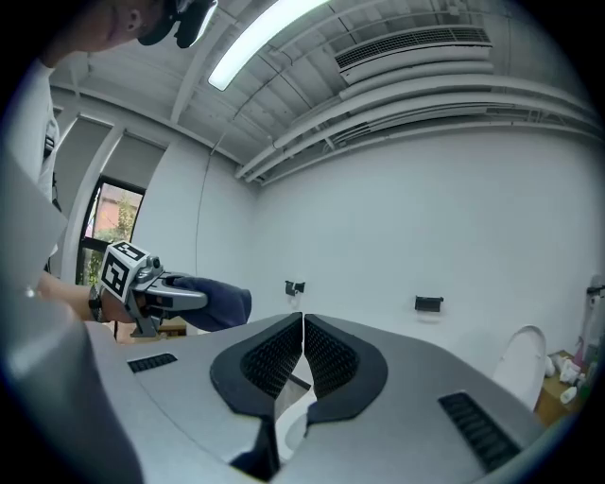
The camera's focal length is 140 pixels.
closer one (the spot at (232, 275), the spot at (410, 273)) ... the spot at (410, 273)
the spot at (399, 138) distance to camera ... 103.9 cm
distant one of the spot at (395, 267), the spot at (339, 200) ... the spot at (339, 200)
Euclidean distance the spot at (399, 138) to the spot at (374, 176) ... 50.6 cm
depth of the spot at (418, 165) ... 91.6 cm
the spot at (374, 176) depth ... 114.1 cm
